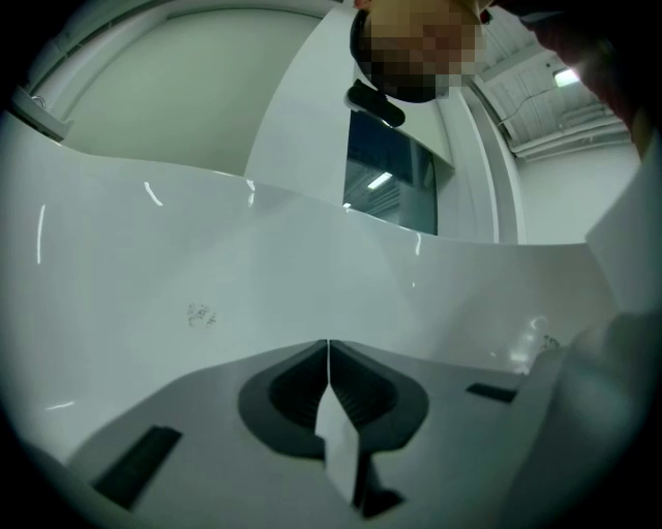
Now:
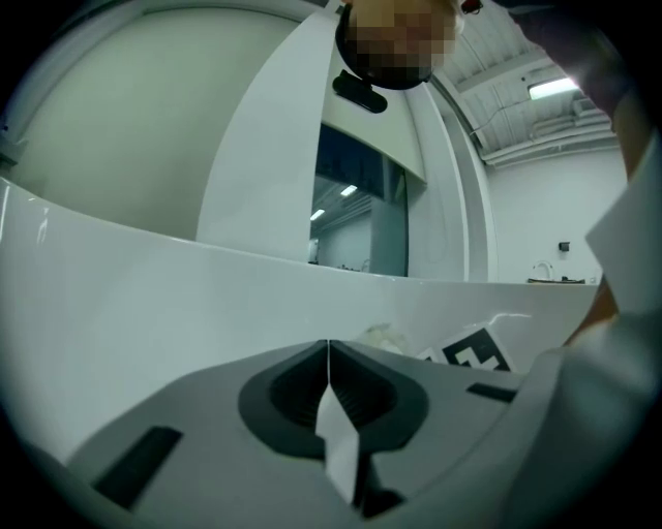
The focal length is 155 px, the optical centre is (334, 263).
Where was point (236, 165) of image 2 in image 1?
[292, 135]
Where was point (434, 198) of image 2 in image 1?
[463, 182]
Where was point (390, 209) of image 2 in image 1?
[419, 195]
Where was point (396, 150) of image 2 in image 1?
[423, 135]
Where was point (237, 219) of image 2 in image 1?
[296, 178]
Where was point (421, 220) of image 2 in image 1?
[450, 204]
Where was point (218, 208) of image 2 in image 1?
[279, 167]
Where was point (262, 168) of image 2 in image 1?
[315, 139]
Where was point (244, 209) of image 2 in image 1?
[302, 170]
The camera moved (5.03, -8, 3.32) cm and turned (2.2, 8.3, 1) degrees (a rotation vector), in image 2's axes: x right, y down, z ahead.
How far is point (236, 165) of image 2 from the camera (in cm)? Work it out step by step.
Match in image 1: (292, 135)
Lens distortion: too large to triangulate
Depth: about 23.5 cm
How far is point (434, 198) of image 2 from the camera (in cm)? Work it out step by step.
Match in image 1: (463, 182)
Lens distortion: too large to triangulate
Depth: about 81.7 cm
